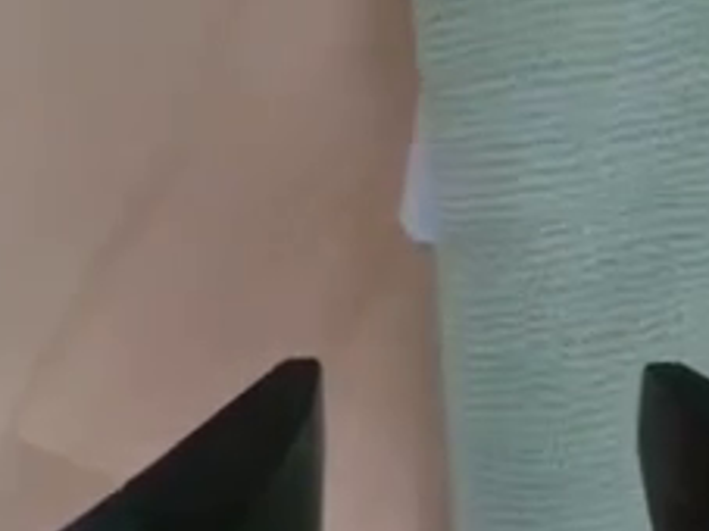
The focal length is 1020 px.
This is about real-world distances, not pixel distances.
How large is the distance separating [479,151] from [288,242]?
0.151 feet

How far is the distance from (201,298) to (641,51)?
91 millimetres

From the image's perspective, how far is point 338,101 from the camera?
192 millimetres

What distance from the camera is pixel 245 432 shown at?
89 millimetres

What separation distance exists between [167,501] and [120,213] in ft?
0.395

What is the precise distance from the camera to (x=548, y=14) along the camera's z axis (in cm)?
16.2

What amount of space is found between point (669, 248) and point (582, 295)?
18 millimetres

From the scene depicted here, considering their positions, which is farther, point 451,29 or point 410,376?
point 410,376

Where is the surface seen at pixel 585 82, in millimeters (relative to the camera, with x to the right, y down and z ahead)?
(38, -30, 164)

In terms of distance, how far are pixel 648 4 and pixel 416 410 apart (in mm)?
87

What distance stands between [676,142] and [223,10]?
85 millimetres

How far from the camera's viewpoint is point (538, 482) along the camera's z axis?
0.169 meters

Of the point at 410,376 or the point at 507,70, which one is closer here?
the point at 507,70

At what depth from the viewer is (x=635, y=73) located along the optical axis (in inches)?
6.55

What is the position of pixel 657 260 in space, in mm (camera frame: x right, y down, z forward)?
(51, -1, 171)

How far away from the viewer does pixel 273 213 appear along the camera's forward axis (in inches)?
7.57

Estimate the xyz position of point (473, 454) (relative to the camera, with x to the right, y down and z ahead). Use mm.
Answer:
(20, 32, 171)

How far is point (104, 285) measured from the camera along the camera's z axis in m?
0.189

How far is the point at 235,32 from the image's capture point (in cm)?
18.8

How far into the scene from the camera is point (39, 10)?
183 millimetres
